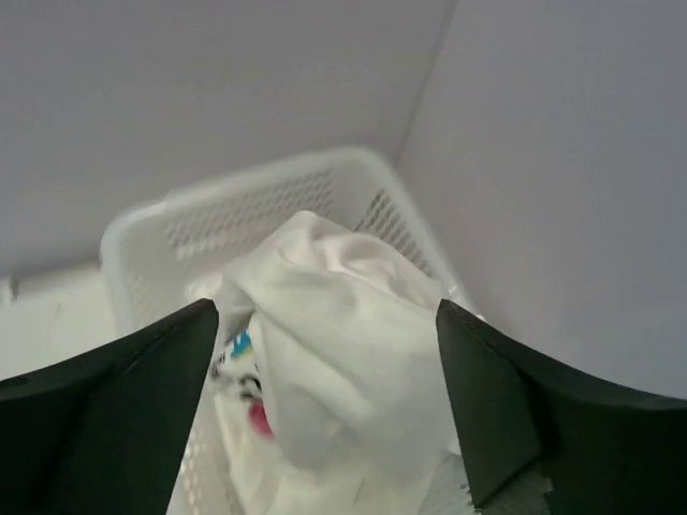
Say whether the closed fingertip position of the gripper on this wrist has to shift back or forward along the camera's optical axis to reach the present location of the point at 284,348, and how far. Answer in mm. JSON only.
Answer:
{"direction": "forward", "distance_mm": 100}

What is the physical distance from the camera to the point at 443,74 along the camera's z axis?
13.82 inches

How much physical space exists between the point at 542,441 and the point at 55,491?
0.084m

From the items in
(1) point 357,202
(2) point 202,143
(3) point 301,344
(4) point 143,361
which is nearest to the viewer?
(4) point 143,361

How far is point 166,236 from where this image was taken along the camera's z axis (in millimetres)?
346

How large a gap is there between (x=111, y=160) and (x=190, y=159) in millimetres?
61

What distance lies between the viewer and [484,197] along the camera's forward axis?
0.345 metres

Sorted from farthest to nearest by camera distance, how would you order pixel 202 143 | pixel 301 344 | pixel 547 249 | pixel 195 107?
1. pixel 202 143
2. pixel 195 107
3. pixel 547 249
4. pixel 301 344

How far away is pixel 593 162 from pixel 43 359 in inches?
18.57

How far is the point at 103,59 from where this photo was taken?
0.833 ft

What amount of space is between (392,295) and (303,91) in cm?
17.5

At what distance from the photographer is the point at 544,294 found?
0.299 metres

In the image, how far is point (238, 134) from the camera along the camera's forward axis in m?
0.349

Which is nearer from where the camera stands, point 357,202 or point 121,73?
point 121,73

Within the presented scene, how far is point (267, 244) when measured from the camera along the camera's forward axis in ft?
1.069

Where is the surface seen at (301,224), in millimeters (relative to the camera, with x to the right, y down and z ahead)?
(-35, -32, 343)

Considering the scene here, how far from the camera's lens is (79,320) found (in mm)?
406

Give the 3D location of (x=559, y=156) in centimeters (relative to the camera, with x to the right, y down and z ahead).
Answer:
(13.2, -6.6, 25.4)

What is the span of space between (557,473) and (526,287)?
0.890ft

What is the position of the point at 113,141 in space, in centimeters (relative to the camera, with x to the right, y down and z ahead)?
(-17.4, -9.3, 31.4)

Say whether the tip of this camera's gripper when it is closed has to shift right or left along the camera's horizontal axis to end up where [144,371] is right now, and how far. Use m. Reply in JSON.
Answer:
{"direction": "left", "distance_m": 0.040}

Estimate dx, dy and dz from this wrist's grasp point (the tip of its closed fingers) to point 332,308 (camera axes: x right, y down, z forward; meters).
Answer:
(-0.001, 0.011, 0.110)

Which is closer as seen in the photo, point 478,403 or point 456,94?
point 478,403

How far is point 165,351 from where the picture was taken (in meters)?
0.108

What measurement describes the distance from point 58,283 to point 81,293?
0.026 meters

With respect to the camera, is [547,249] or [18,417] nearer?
[18,417]

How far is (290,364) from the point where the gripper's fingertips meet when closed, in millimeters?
104
